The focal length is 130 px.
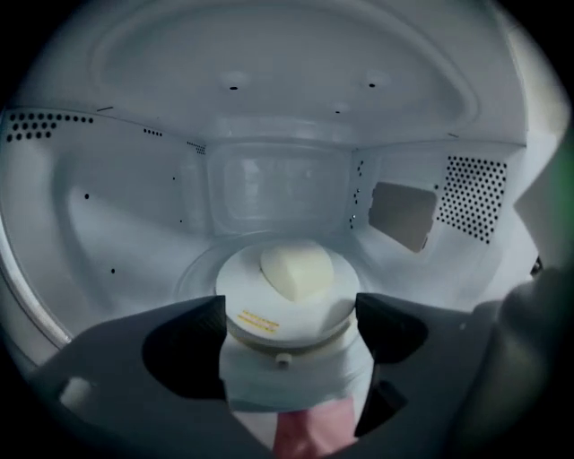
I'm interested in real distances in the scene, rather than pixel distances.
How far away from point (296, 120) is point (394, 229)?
0.195 meters

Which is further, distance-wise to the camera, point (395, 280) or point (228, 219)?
point (228, 219)

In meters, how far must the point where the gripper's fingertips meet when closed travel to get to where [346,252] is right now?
0.136

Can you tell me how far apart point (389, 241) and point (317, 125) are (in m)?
0.190

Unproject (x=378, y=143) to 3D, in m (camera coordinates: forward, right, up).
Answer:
(0.165, 0.136, 0.130)

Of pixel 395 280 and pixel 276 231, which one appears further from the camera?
pixel 276 231

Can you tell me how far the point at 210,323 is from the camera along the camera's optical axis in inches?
2.29

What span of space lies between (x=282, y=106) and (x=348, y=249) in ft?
0.736

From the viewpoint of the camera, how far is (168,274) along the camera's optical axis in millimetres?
126

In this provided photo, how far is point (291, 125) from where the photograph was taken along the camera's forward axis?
0.163m

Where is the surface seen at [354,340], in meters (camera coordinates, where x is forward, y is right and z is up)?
(0.096, 0.060, -0.102)

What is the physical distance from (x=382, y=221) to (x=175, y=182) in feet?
1.011

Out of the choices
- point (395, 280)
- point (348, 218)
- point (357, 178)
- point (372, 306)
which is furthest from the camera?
point (348, 218)

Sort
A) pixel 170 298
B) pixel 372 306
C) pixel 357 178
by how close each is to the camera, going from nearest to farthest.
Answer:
pixel 372 306 < pixel 170 298 < pixel 357 178

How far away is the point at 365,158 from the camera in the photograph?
0.204 m

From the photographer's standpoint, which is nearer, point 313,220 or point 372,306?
point 372,306

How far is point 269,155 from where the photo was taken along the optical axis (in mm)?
228

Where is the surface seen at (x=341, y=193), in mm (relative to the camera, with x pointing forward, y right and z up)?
(261, 106, 73)

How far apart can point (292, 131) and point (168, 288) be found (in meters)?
0.266

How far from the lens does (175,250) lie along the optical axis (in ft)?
0.500

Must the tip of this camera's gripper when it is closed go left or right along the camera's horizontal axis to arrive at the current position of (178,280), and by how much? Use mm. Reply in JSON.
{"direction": "left", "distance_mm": 147}

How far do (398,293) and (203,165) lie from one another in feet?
1.148

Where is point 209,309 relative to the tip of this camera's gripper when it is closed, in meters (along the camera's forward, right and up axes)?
(-0.049, -0.051, 0.010)

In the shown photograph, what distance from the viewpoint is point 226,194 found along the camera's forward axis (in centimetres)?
24.2

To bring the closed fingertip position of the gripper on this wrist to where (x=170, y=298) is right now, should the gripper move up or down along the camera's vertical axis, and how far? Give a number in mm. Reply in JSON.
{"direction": "down", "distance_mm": 23}

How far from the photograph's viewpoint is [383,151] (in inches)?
6.40

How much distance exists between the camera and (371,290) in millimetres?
136
